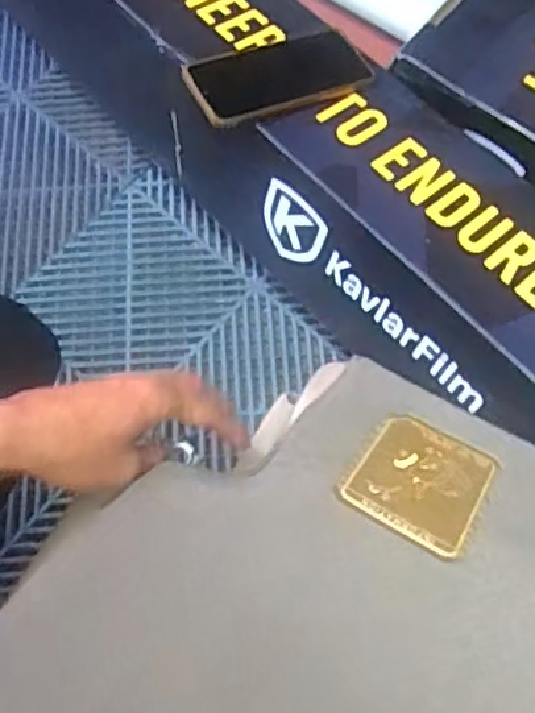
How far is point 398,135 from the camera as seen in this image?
0.658 metres

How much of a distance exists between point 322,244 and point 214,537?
333mm

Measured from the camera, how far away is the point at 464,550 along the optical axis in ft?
1.436

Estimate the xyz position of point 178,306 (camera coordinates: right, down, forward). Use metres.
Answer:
(-0.099, -0.060, 0.814)

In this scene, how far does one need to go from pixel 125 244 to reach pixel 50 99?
23.6 centimetres

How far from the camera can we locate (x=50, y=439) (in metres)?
0.414

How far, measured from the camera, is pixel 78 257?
0.825 m

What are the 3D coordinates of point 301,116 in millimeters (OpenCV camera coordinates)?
(31, -222, 652)

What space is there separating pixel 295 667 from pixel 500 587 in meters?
0.128

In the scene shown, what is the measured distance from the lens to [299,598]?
39.5 centimetres

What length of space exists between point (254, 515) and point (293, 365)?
0.385 meters

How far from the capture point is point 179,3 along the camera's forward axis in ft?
2.362

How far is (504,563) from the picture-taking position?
43.5 centimetres

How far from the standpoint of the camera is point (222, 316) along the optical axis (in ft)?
2.638

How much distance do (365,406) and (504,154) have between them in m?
0.307

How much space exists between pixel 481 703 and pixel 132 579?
0.176 m

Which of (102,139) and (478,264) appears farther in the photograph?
(102,139)

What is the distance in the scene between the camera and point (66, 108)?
88.2 centimetres

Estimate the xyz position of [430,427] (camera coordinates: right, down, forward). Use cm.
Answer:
(11.0, 4.5, 51.2)
